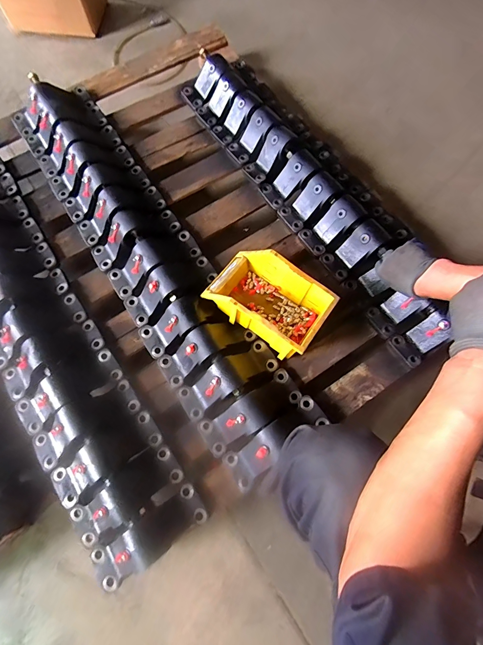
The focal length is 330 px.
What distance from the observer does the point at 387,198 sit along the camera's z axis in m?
1.005

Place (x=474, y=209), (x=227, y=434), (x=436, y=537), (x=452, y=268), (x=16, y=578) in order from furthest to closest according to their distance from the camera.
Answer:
(x=474, y=209) → (x=16, y=578) → (x=227, y=434) → (x=452, y=268) → (x=436, y=537)

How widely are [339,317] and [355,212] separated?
24.5 centimetres

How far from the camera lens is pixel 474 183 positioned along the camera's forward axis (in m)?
1.041

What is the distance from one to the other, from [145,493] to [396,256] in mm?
679

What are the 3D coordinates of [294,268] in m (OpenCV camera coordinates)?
(0.110, -0.112, 0.685)

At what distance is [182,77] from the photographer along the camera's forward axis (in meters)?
1.126

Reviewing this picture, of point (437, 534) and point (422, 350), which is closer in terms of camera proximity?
point (437, 534)

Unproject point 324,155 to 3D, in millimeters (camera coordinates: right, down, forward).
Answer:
(222, -448, 881)

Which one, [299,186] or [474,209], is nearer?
[299,186]

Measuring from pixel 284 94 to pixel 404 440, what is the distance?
45.58 inches

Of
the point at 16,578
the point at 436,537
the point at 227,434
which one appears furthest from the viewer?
the point at 16,578

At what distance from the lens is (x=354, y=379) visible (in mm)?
723

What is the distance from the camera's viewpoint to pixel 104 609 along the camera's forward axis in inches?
28.40

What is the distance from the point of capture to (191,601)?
72.7 centimetres

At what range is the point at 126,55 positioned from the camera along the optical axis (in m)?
1.160

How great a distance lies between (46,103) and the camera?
34.36 inches

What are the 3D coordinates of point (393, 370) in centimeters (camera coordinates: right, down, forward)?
(33.6, 10.7, 72.8)

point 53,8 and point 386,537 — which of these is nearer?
point 386,537

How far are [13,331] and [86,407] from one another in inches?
8.74

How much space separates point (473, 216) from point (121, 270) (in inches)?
44.43

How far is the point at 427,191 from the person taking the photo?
3.477 feet

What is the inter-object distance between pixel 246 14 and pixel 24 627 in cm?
202.0
